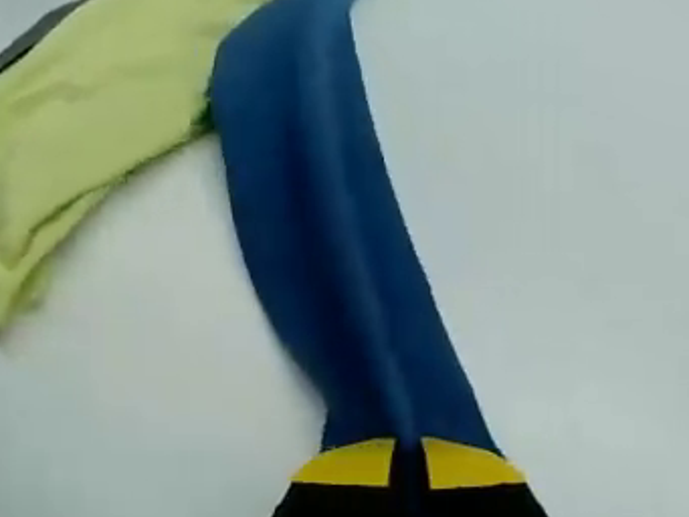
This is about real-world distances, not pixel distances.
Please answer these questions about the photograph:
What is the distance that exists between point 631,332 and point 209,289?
164 millimetres

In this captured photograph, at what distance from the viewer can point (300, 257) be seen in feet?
0.50

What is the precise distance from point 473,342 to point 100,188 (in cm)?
17.6

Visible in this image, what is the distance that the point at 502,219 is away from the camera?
0.566 feet

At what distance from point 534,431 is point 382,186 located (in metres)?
0.11

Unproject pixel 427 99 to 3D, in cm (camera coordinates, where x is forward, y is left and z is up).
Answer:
(22.2, -4.4, 8.8)

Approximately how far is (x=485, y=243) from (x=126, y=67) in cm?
25.4

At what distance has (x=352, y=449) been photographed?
3.95 inches

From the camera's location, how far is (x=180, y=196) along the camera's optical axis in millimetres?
181

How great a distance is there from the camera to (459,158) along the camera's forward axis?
19.4 cm

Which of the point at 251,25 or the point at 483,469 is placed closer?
the point at 483,469

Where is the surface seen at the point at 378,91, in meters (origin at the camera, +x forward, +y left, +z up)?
(0.226, -0.017, 0.093)

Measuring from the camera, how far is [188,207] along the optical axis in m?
0.18

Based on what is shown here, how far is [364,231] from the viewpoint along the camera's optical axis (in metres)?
0.15

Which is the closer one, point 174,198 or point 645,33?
point 174,198

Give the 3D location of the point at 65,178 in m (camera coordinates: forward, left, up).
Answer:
(0.178, 0.141, 0.038)

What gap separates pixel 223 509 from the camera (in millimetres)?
110

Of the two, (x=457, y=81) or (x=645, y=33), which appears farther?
(x=645, y=33)

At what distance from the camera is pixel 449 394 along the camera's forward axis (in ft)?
0.40

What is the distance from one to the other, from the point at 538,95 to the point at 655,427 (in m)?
0.20

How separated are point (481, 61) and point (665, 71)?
0.19m

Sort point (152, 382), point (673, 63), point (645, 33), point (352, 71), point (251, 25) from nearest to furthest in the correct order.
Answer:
point (152, 382), point (352, 71), point (251, 25), point (673, 63), point (645, 33)

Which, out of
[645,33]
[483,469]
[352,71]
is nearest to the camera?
[483,469]
